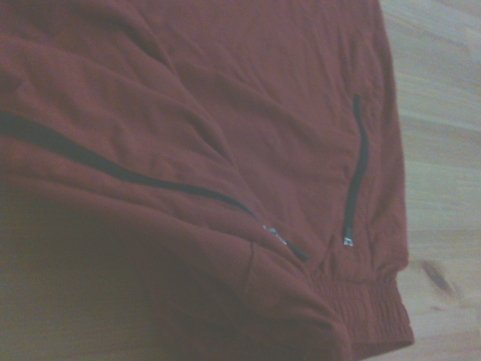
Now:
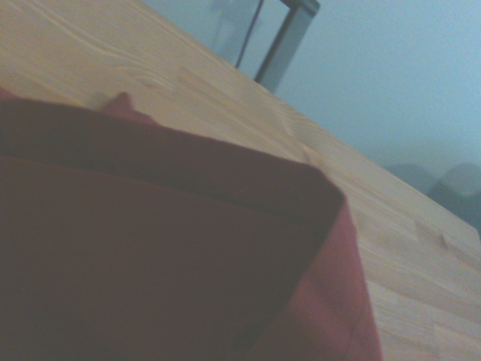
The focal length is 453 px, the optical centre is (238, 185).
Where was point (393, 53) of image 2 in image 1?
out of view
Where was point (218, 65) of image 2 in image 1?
out of view
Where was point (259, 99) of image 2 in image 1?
out of view
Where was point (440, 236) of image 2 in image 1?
out of view
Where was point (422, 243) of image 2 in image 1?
out of view
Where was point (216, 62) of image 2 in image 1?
out of view
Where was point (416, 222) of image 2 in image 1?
out of view
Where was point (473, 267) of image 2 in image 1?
out of view
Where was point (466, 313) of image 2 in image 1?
out of view
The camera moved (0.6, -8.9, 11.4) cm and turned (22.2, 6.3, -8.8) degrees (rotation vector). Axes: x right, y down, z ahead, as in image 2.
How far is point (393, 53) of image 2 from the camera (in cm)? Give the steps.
Same point in image 1: out of view, so can't triangulate
Depth by eye: about 70.8 cm
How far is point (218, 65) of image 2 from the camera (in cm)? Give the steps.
Same point in image 1: out of view, so can't triangulate
Depth by eye: about 43.1 cm
